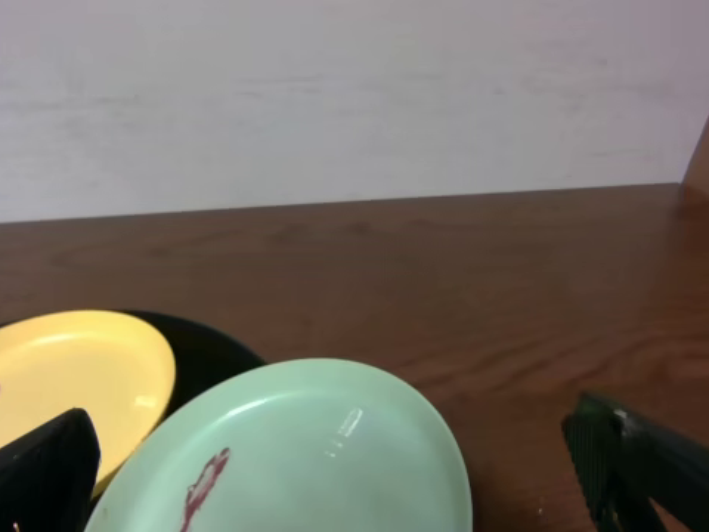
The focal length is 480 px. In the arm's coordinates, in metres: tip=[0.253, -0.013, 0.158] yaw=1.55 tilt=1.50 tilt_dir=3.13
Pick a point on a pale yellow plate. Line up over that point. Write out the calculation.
Pale yellow plate: pixel (14, 399)
Going straight down, the gripper lands: below the image
Gap right in the image ≈ -0.213 m
Gap up in the image ≈ 0.171 m
Image right, in the arm's axes = (cos(yaw), sin(yaw)) = (cos(1.55), sin(1.55)) = (0.021, 1.000)
Image up, in the arm's axes = (-sin(yaw), cos(yaw)) = (-1.000, 0.021)
Move = gap right * image right + gap up * image up = -0.213 * (0.021, 1.000) + 0.171 * (-1.000, 0.021) = (-0.175, -0.209) m
New position = tip + move = (0.253, -0.013) + (-0.175, -0.209) = (0.078, -0.222) m
Length of the move = sqrt((-0.175)^2 + (-0.209)^2) = 0.273 m
Lined up to begin with (within 0.02 m)? 0.273 >= 0.02, so no
